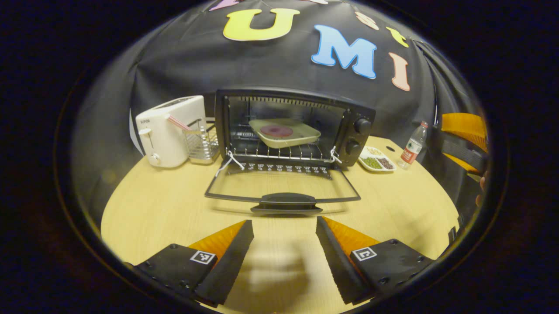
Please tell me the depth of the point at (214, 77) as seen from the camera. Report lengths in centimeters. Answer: I'd estimate 45.7 centimeters.
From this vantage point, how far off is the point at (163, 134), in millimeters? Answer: Close to 241 millimeters.
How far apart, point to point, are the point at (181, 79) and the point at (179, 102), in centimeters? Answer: About 26.9 centimeters.
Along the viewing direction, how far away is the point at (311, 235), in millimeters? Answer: Approximately 203 millimeters.
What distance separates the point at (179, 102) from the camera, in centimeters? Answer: 32.5 centimeters.
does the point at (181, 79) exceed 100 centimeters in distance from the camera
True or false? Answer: False
